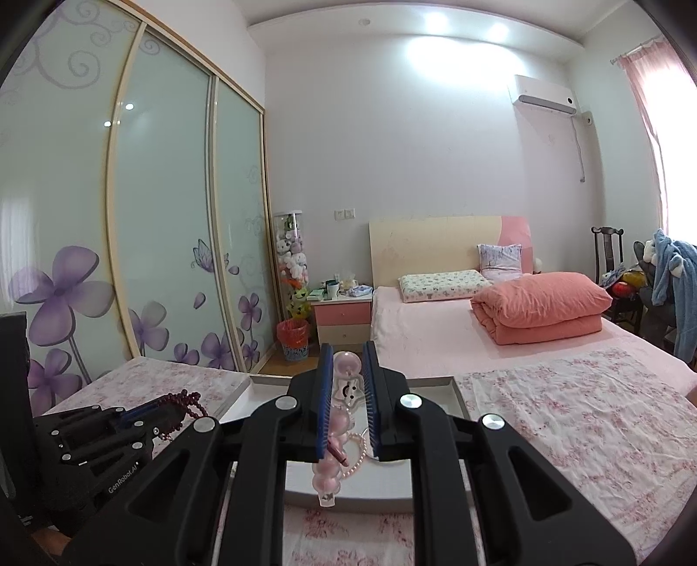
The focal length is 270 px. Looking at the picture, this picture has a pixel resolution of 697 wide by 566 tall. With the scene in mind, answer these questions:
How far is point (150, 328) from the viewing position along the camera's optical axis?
37.76 inches

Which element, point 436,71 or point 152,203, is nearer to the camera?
point 152,203

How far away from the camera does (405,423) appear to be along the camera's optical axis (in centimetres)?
7.1

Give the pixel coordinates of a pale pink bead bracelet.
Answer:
(336, 431)

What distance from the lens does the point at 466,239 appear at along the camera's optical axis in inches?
82.38

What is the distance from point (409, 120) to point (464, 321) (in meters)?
1.762

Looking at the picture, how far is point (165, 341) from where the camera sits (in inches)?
41.04

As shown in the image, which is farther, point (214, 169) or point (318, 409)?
point (214, 169)

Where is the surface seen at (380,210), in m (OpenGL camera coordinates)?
(0.269, 0.608, -2.209)

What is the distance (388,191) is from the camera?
216.7cm

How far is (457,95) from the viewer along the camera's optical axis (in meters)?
1.891

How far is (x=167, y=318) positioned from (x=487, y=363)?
144.9cm

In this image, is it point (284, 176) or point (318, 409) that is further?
point (284, 176)

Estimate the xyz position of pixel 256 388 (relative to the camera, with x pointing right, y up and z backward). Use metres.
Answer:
(-0.150, -0.173, -0.401)

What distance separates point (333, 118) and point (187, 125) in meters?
1.349

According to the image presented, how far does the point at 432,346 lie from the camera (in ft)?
3.825

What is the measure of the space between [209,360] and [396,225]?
171.1cm

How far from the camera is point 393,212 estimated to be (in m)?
2.198
